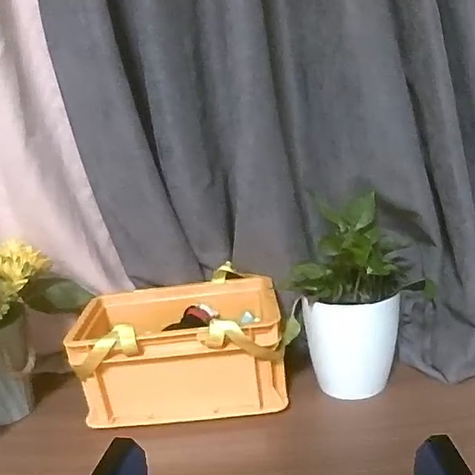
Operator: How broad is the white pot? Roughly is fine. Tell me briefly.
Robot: For the white pot, the width is 12 centimeters.
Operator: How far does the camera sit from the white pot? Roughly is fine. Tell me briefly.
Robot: The white pot has a depth from the camera of 65 centimeters.
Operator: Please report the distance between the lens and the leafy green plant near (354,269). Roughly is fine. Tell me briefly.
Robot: The leafy green plant near (354,269) sits 65 centimeters from the camera.
